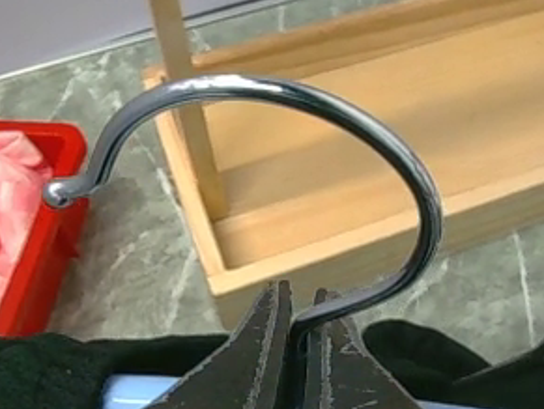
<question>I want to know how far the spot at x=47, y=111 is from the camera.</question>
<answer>Roughly 68.8 cm.</answer>
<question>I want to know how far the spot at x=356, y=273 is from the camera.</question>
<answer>Roughly 52.6 cm.</answer>
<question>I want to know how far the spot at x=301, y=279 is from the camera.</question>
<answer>Roughly 50.9 cm.</answer>
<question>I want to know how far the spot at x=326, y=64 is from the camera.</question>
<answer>Roughly 66.8 cm.</answer>
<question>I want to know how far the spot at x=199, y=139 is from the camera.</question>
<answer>Roughly 51.3 cm.</answer>
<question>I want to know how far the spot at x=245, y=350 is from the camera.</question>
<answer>Roughly 10.5 cm.</answer>
